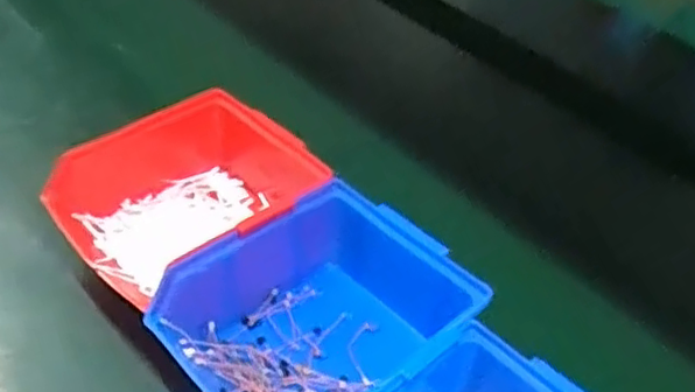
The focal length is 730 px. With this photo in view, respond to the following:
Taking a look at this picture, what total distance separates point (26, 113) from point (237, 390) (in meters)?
0.31

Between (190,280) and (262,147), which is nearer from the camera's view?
(190,280)

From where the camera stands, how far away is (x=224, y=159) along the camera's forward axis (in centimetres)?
51.3

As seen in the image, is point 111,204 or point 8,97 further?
point 8,97

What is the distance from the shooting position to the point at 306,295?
0.44m

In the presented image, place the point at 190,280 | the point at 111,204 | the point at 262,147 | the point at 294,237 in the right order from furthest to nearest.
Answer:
the point at 262,147
the point at 111,204
the point at 294,237
the point at 190,280

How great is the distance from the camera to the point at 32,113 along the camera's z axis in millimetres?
558

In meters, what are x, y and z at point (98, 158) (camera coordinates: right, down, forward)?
(-0.151, -0.023, 0.442)

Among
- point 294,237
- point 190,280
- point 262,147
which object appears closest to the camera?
point 190,280

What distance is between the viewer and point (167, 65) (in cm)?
65.1

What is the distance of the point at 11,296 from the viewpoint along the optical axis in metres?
0.43

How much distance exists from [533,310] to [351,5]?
1.533 ft

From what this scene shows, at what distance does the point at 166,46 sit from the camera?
659 mm

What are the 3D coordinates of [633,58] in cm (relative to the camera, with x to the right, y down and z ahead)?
(46.1, -22.0, 117.1)

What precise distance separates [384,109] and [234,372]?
1.837ft

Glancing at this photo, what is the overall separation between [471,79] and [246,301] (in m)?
0.49

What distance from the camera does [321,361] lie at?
40.4cm

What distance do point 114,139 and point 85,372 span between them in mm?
141

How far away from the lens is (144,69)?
629 mm

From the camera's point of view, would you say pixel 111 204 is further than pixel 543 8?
No

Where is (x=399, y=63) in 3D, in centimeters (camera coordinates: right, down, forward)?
(6.2, -15.9, 87.4)

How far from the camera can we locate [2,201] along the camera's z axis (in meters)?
0.48

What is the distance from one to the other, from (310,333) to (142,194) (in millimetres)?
153
